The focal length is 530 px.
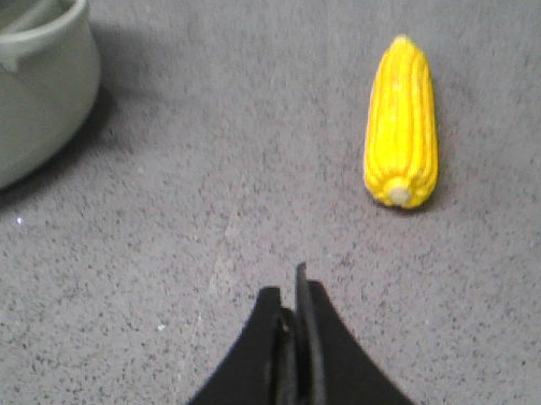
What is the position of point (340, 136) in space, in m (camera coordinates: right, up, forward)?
(0.056, 0.052, 0.419)

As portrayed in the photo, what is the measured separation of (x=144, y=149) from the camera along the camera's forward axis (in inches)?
16.66

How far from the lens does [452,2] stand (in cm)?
53.5

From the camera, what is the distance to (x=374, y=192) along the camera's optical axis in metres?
0.354

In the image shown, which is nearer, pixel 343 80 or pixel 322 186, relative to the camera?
pixel 322 186

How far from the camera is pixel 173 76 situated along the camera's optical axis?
48.2 cm

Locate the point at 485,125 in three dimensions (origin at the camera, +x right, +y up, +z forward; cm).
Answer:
(17.1, 6.2, 41.8)

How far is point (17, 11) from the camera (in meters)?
0.326

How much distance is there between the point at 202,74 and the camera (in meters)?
0.482

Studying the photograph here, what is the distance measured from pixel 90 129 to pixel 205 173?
0.114 metres

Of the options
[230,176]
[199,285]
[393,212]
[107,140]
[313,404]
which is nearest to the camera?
[313,404]

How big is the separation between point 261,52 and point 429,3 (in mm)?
186

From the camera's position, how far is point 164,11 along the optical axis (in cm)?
55.7

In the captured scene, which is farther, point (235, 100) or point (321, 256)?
point (235, 100)

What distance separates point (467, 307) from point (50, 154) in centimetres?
30.5

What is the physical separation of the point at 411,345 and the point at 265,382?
0.251m

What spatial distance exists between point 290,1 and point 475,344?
399mm

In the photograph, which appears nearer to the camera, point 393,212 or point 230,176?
point 393,212

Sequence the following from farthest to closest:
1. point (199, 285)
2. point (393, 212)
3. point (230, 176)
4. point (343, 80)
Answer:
1. point (343, 80)
2. point (230, 176)
3. point (393, 212)
4. point (199, 285)

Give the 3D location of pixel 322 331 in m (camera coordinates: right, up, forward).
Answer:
(0.009, -0.022, 0.092)

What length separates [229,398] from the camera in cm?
7.4

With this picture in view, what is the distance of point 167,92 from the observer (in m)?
0.467

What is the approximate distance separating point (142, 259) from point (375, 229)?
0.158 metres
